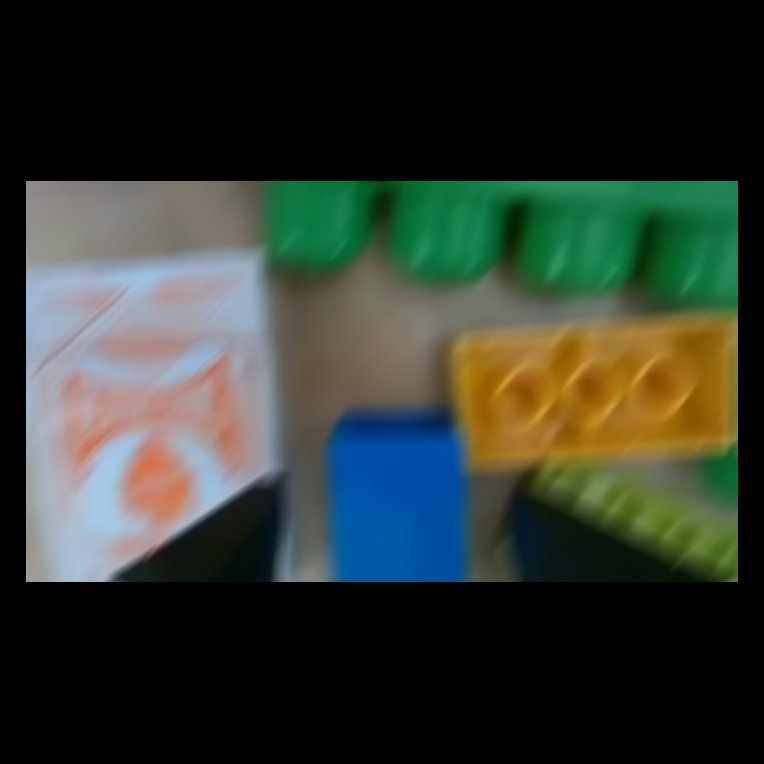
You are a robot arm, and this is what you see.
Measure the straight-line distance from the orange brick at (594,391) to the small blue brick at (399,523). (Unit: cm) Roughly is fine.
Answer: 6 cm
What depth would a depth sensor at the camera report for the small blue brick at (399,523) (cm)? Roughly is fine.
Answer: 14 cm
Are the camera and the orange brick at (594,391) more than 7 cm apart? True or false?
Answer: True
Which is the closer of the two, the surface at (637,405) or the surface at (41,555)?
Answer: The surface at (637,405)
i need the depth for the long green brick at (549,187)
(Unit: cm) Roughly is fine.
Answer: 13 cm
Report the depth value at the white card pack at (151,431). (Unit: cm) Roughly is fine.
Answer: 15 cm
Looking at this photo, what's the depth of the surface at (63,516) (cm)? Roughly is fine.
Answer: 15 cm
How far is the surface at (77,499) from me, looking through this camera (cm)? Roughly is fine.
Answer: 15 cm
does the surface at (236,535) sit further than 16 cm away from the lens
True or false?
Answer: False
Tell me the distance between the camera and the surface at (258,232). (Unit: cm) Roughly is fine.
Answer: 16 cm
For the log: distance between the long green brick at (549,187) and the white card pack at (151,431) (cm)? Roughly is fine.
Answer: 11 cm
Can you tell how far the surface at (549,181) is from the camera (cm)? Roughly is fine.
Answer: 13 cm
